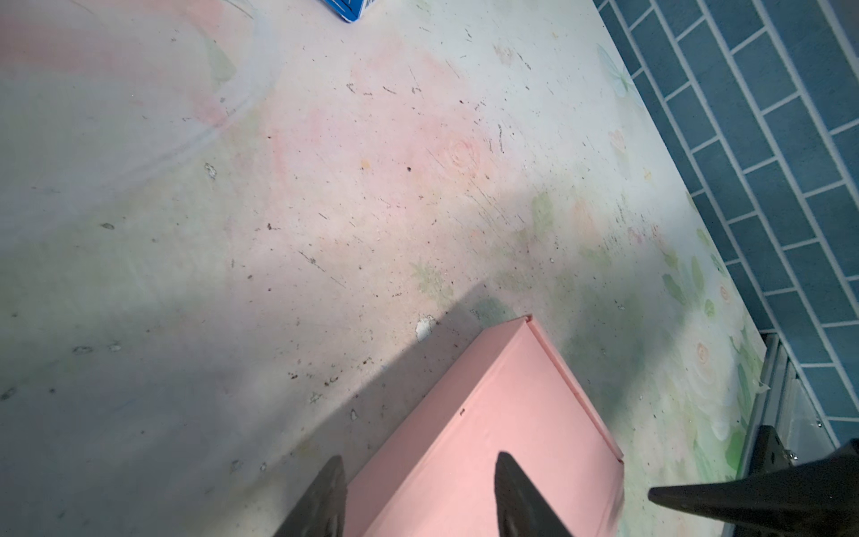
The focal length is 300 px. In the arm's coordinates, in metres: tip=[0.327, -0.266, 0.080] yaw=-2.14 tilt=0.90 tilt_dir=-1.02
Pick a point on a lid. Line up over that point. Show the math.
Lid: at (488, 419)
Spot straight below the gripper: (348, 443)
Offset right in the image ~ 0.054 m
Offset up in the image ~ 0.011 m
Image right, in the arm's axes = (cos(yaw), sin(yaw)) = (cos(-2.14), sin(-2.14)) = (-0.539, -0.842)
Image up, in the arm's axes = (-sin(yaw), cos(yaw)) = (0.842, -0.539)
Move = offset right * image right + offset up * image up = 0.054 * (-0.539, -0.842) + 0.011 * (0.842, -0.539) = (-0.020, -0.051) m
Target = tip + move = (0.327, -0.266) + (-0.020, -0.051) = (0.307, -0.317) m
Distance to move = sqrt((-0.020)**2 + (-0.051)**2) = 0.055 m
Already lined up (within 0.02 m)? 0.055 >= 0.02, so no
